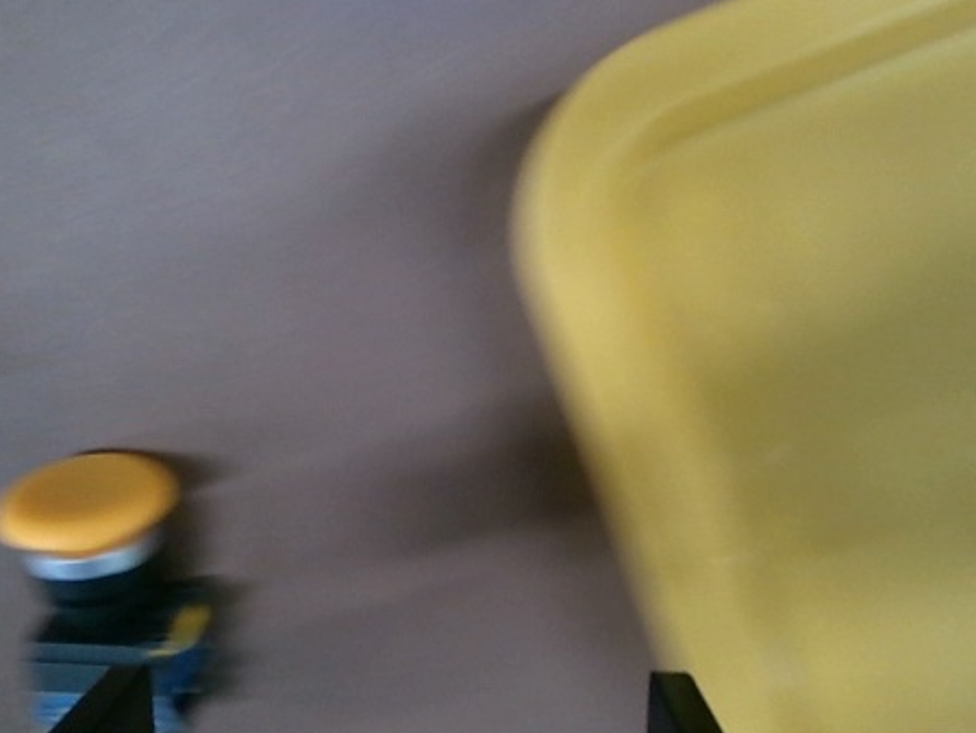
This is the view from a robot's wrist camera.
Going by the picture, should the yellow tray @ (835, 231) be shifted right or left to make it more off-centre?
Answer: right
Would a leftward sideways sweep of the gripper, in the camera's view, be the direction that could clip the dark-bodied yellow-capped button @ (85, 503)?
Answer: yes
